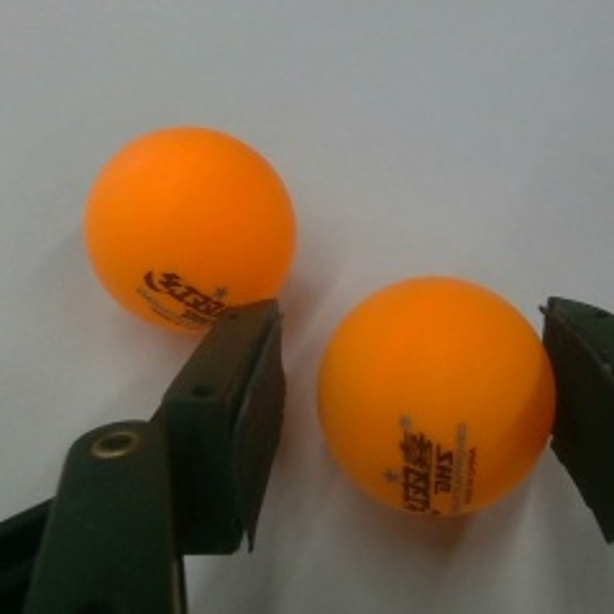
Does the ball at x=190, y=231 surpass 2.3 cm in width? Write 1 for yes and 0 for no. 1
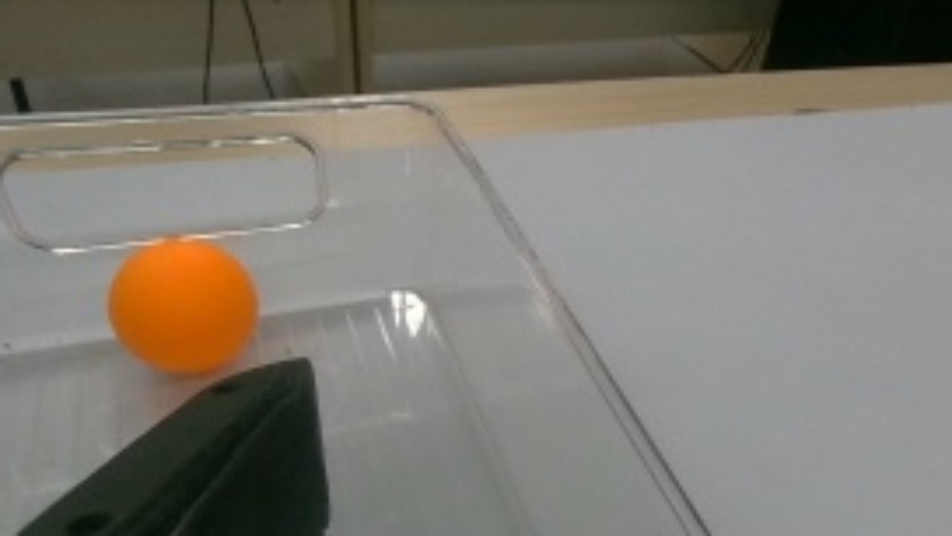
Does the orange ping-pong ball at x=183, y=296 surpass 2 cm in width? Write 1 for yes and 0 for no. 1
